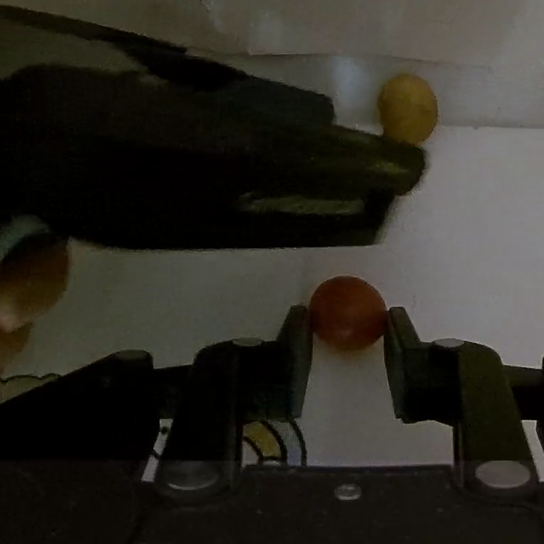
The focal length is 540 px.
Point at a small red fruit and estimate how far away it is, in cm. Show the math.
Location: (347, 312)
Opposite edges: (348, 276), (348, 352)
Apparent size = 352 - 276 = 76 px
Physical size ≈ 2.1 cm
Depth = focal length × physical size / apparent size = 540 × 2.1 / 76 = 14.9 cm
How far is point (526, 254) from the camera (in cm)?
20.8
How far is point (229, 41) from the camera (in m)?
0.193
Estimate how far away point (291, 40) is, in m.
0.199
